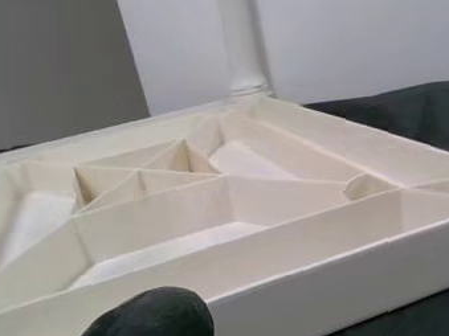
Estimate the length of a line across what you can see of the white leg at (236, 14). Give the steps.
True size ≈ 4.0 cm
Edge pixels: (222, 17), (255, 11)
Size in the image = √((255 − 222)² + (17 − 11)²) = 34 px
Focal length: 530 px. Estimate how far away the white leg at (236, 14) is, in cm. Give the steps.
Depth = focal length × true size / size in the image = 530 × 4.0 / 34 = 62.4 cm
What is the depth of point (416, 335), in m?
0.208
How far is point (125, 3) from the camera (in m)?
0.700
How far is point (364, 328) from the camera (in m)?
0.219
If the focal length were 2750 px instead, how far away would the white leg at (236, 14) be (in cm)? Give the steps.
Depth = focal length × true size / size in the image = 2750 × 4.0 / 34 = 323.5 cm
